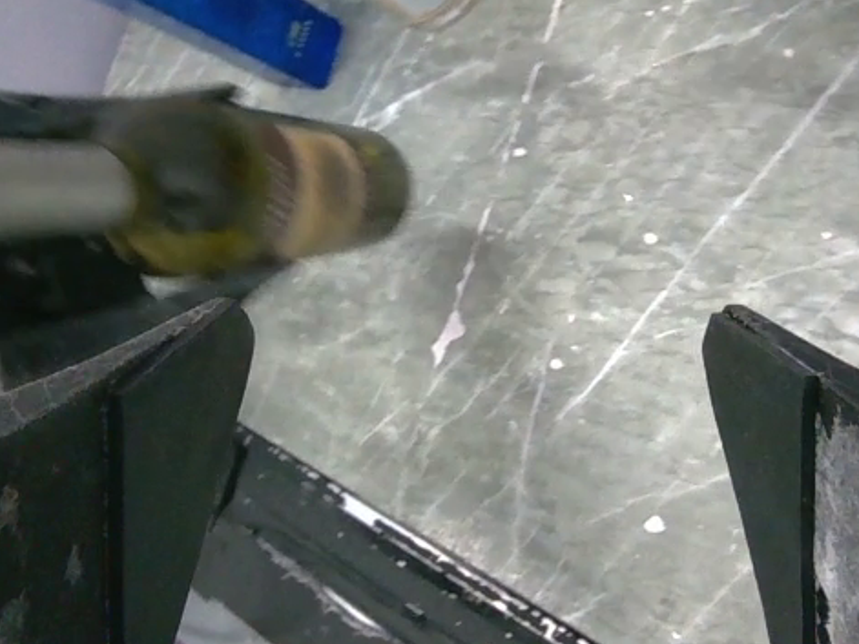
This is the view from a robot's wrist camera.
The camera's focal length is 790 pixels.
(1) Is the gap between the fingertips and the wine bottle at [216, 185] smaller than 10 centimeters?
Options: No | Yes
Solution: No
